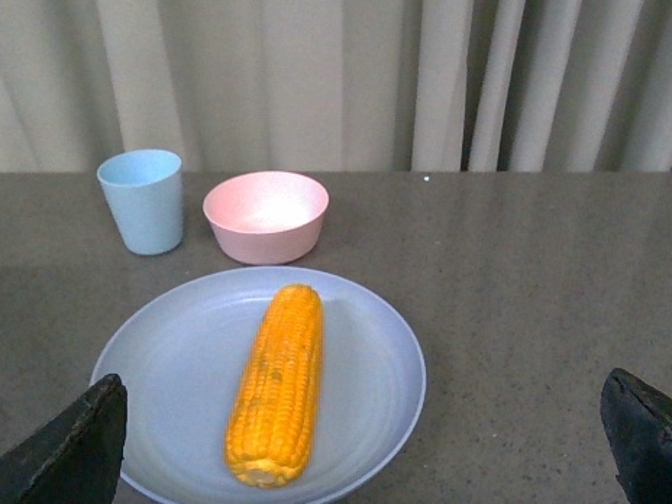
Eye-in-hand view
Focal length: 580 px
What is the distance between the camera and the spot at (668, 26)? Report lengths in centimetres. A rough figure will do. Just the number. 65
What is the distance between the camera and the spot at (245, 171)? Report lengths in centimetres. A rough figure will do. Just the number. 74
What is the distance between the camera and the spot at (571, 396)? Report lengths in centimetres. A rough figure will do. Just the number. 41
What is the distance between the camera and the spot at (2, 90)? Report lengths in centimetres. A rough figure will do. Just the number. 66
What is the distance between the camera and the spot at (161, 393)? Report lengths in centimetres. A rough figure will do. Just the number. 40
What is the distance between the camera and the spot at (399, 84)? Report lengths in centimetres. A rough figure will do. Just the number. 67
